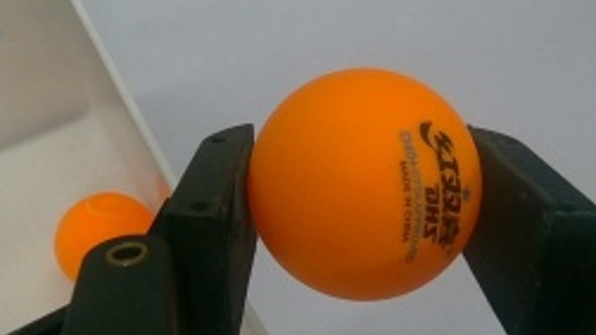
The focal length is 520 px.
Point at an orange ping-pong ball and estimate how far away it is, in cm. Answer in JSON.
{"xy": [359, 184], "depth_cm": 8.2}
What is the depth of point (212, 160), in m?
0.093
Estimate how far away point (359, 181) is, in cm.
8.2
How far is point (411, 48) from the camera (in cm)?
31.0
